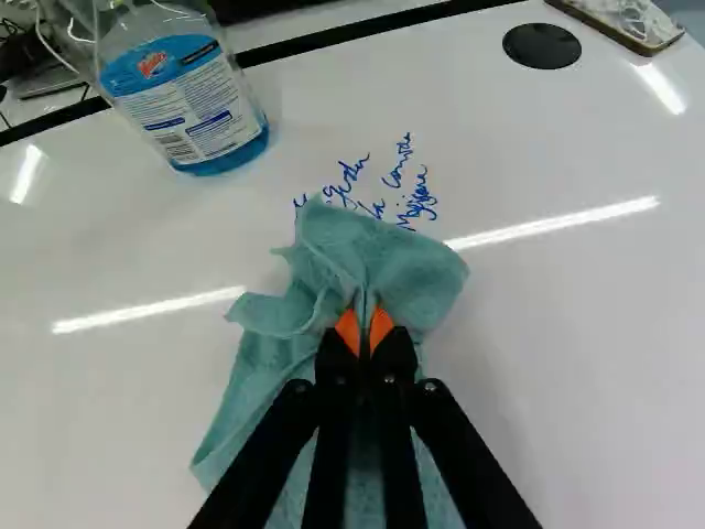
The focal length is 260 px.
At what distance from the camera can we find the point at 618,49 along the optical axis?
29.6 cm

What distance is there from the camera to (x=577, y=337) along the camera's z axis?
0.644 feet

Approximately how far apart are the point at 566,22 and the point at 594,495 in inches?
19.69

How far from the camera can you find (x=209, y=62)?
8.07 inches

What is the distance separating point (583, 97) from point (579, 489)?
0.361 meters

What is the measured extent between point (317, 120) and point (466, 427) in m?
0.323

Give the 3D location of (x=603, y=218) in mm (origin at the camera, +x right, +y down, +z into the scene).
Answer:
(210, -48, 227)

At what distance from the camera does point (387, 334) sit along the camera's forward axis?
0.448 feet

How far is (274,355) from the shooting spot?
0.562 feet

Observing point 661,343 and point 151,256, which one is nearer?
point 661,343

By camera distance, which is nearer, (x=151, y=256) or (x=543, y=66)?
(x=151, y=256)

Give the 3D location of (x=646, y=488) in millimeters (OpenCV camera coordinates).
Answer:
(183, 139, 159)

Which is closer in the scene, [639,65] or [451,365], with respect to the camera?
[451,365]

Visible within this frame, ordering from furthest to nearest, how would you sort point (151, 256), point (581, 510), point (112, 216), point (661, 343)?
1. point (112, 216)
2. point (151, 256)
3. point (661, 343)
4. point (581, 510)

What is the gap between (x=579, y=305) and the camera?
204mm

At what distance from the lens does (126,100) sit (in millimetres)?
203

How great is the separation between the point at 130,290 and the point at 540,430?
1.188 feet

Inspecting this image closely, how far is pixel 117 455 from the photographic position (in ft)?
0.649

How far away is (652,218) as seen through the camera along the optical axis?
222 mm

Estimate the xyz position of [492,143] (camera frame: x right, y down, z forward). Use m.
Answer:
(0.132, -0.132, 0.266)

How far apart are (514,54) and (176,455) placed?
0.522 meters

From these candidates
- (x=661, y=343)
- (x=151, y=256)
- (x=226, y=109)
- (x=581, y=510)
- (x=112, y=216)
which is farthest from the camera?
(x=112, y=216)
